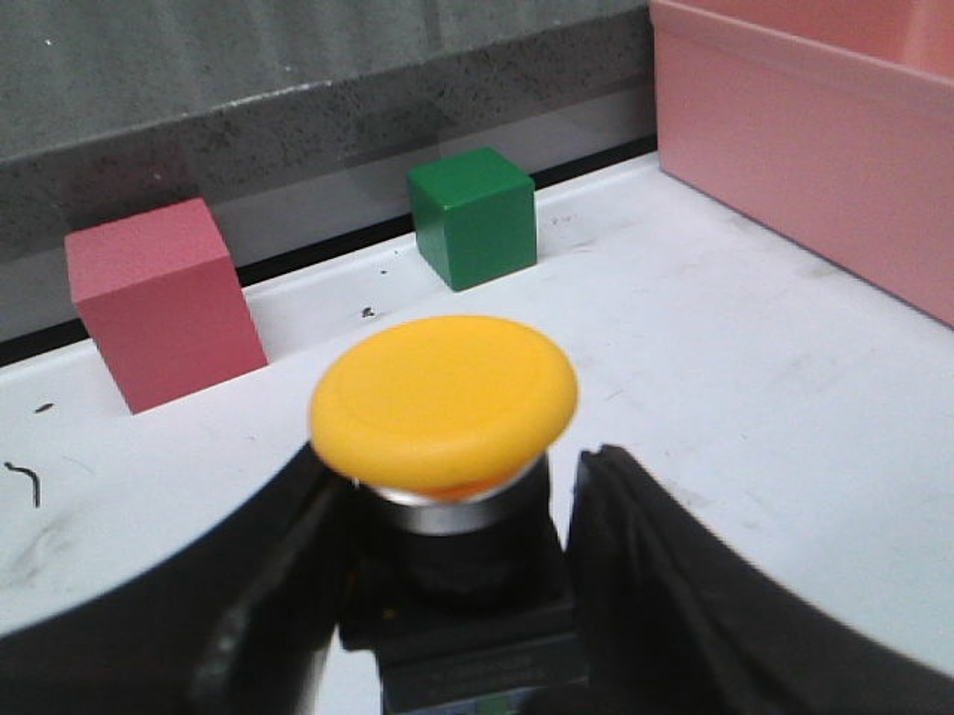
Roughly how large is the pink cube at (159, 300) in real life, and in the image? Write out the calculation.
Real size ≈ 8.1 cm
Opposite edges: (130, 218), (192, 391)
Size in the image = √((192 - 130)² + (391 - 218)²) = 184 px
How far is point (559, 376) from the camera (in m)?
0.102
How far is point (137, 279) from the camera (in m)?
0.286
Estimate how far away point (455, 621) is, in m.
0.104
